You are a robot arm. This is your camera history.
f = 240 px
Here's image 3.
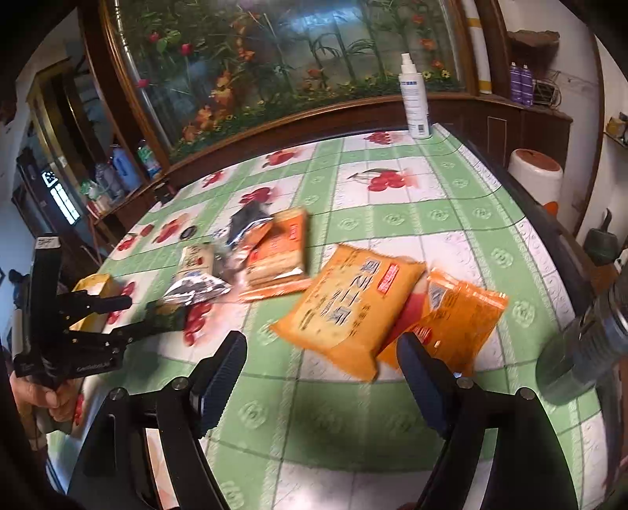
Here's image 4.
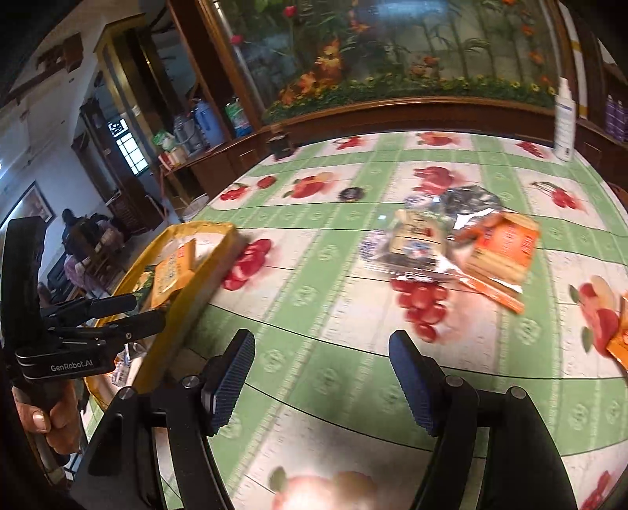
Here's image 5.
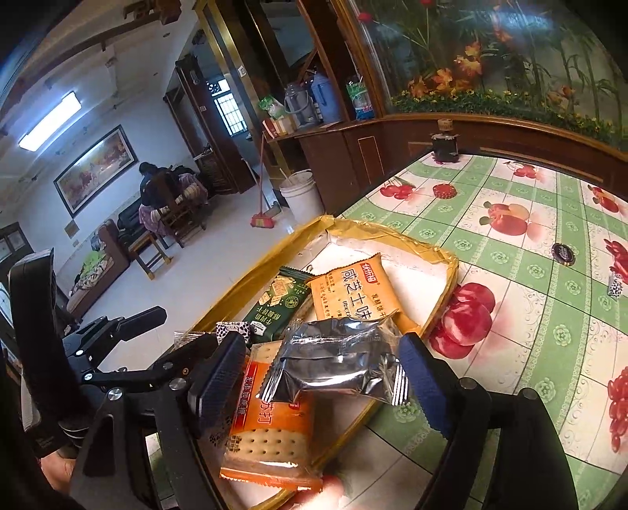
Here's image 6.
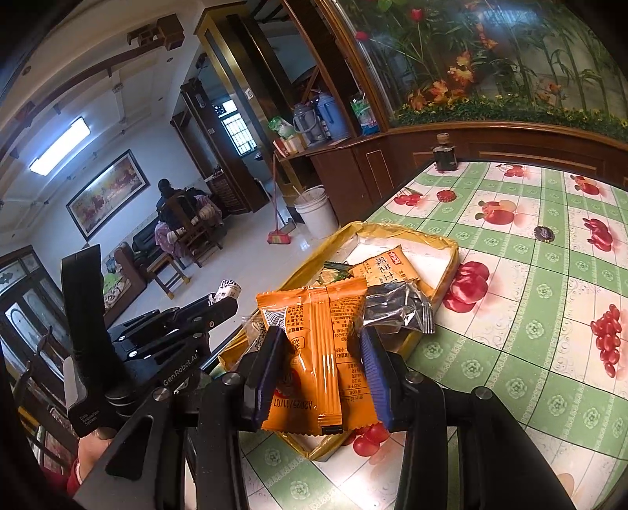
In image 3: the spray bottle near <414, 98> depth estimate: 12.9 inches.
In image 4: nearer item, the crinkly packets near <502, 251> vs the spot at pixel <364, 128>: The crinkly packets near <502, 251>.
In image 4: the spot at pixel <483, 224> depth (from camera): 7.0 inches.
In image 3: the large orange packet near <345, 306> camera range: 6.4 inches.
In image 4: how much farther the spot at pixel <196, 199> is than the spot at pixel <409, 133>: 57.6 inches.
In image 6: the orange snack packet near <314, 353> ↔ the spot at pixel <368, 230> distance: 11.7 inches.
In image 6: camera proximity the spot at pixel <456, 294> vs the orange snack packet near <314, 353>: The orange snack packet near <314, 353>.
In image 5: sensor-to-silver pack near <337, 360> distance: 5.2 inches.
